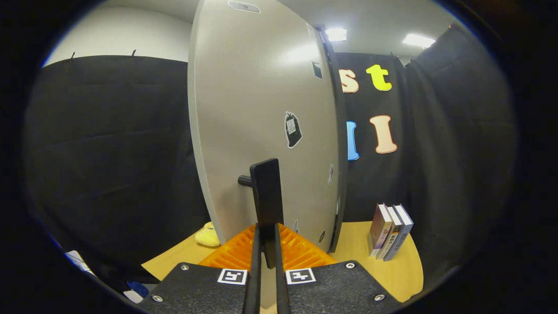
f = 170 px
* **pixel <131, 166> or pixel <173, 172> nearer camera:** pixel <131, 166>
* **pixel <130, 164> camera depth (mm):** 793
* **closer one (pixel <195, 261>, pixel <153, 110>):** pixel <195, 261>
* **pixel <359, 248> camera depth (mm):** 582
* **Euclidean distance pixel <131, 166> to pixel <153, 110> (mm):** 482
* **pixel <178, 238> depth (from camera) (mm):** 996
